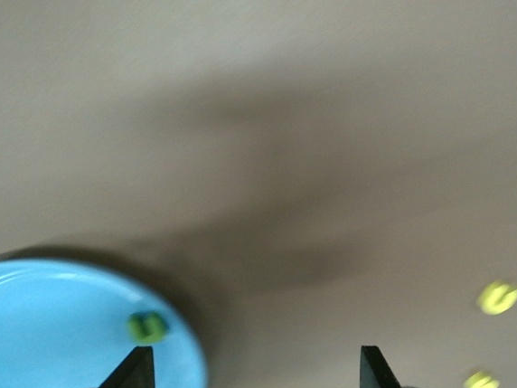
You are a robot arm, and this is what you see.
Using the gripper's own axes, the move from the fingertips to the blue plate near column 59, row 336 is 15.2 cm left, 3.1 cm down and 8.8 cm forward.
